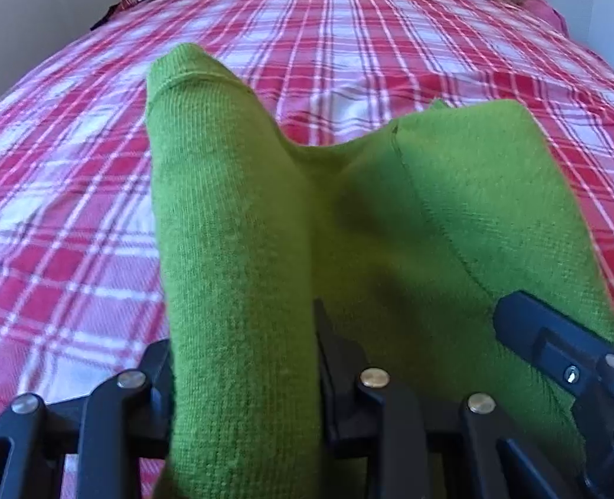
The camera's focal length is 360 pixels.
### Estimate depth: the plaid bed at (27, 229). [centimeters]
Approx. 25.3 centimeters

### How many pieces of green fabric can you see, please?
There is one piece of green fabric.

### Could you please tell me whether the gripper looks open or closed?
It looks partly open, around fabric.

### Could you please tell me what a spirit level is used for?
A spirit level is used to check whether a surface is perfectly horizontal or vertical.

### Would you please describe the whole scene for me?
A piece of green knit fabric, which looks like part of a garment, is held up in front of the camera by dark gripper parts with metal fasteners. Behind it is a wide surface, likely a bed, covered with a red, pink and white plaid cloth. Plain pale walls are visible at the top corners.

